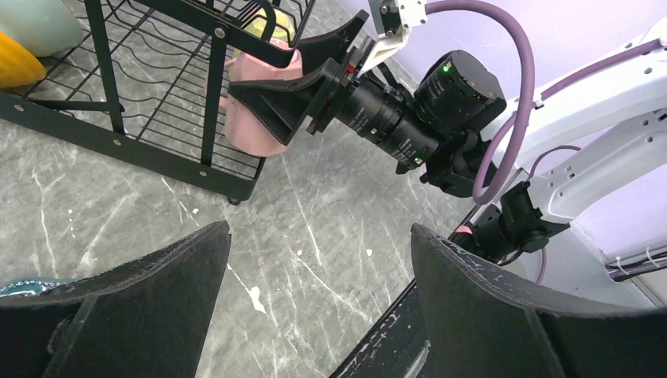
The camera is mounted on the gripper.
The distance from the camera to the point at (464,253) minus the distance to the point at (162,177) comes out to -32.3 cm.
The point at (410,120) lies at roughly 33.5 cm from the camera.
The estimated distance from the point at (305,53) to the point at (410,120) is 14.0 cm.
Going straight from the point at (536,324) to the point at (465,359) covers 3.7 cm.
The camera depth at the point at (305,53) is 37.3 cm.
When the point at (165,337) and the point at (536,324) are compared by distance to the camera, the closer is the point at (536,324).
